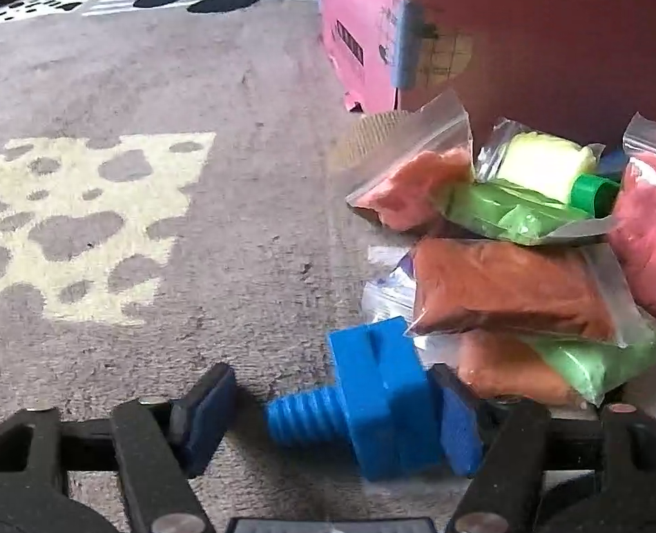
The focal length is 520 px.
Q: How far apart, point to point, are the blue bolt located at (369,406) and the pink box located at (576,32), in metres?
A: I get 0.198 m.
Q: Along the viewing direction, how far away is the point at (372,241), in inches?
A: Close to 8.4 in.
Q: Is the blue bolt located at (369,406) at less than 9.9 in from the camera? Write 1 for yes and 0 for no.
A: 1
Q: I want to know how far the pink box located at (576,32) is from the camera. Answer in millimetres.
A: Roughly 207 mm from the viewpoint.
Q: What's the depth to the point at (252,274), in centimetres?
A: Maybe 19.9 cm.
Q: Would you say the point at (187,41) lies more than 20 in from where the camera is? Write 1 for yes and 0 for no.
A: 0
